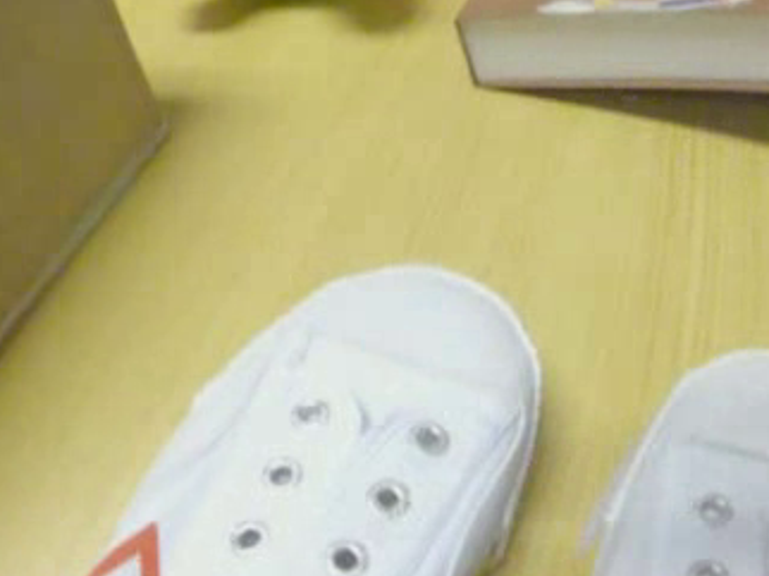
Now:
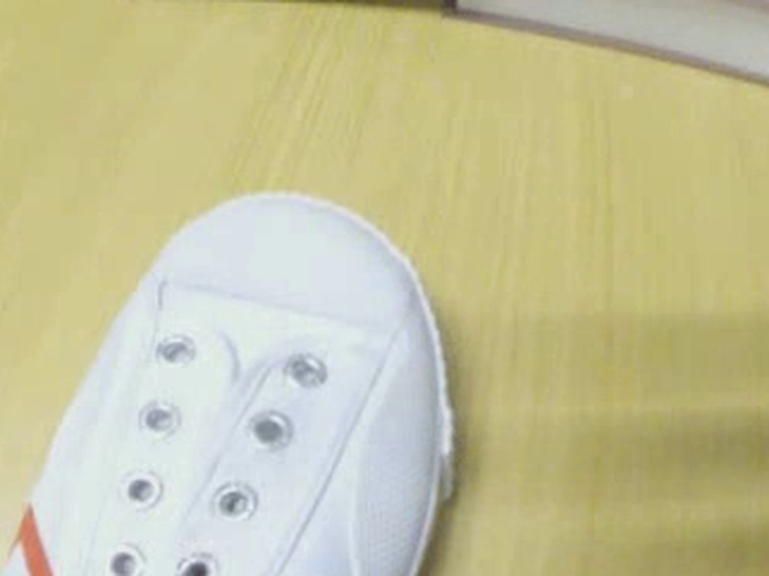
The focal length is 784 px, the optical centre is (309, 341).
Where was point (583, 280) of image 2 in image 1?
out of view
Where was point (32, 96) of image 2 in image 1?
[399, 185]
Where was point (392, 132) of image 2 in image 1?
out of view
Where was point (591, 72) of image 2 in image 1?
out of view
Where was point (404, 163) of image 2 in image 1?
out of view
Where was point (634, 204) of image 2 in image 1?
out of view
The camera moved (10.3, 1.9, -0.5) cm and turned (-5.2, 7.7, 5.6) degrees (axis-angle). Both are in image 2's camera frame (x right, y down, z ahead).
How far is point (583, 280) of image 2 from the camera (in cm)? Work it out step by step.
Same point in image 1: out of view, so can't triangulate
Estimated depth ≈ 23.1 cm
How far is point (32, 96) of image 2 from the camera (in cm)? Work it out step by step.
Same point in image 1: (399, 185)
Lens distortion: too large to triangulate
Estimated depth ≈ 30.2 cm
